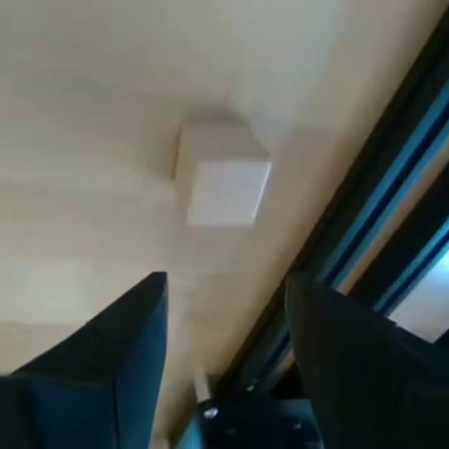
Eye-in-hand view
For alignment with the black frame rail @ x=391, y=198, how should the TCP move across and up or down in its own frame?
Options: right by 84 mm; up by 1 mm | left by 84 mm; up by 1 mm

right by 84 mm; up by 1 mm

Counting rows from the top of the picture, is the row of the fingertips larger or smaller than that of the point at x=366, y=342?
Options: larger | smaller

smaller

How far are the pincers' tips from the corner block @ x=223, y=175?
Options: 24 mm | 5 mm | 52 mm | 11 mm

52 mm

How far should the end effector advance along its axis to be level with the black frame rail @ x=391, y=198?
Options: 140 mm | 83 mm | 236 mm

83 mm

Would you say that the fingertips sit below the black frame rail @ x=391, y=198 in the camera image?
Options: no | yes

yes

